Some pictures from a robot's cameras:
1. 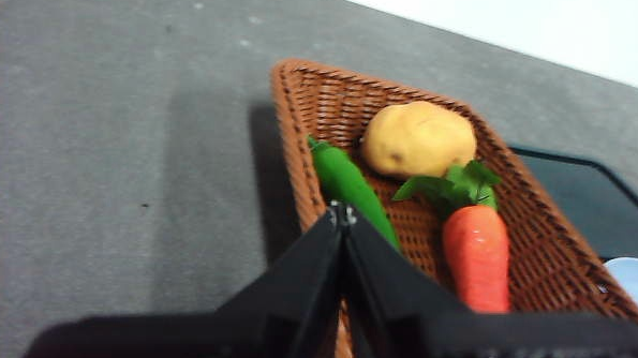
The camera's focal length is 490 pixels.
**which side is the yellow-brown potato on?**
Right.

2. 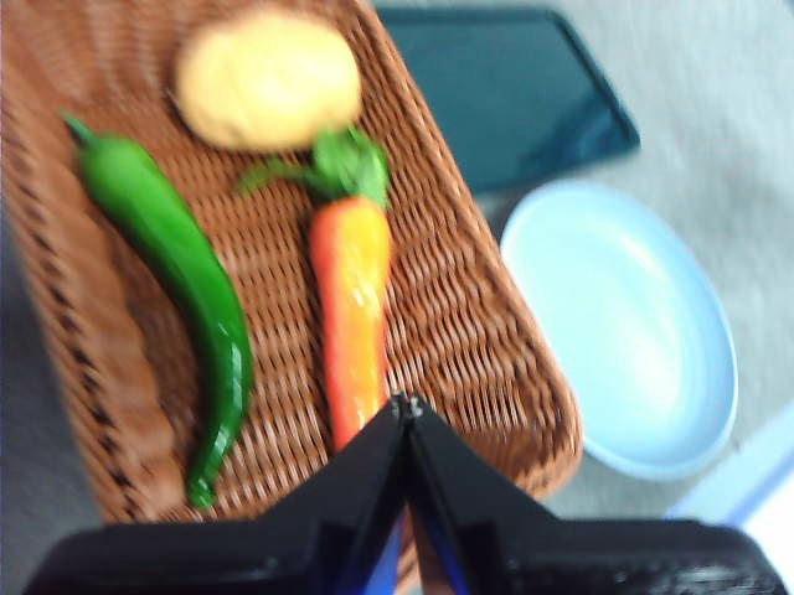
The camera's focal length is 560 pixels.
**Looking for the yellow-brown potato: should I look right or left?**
Left.

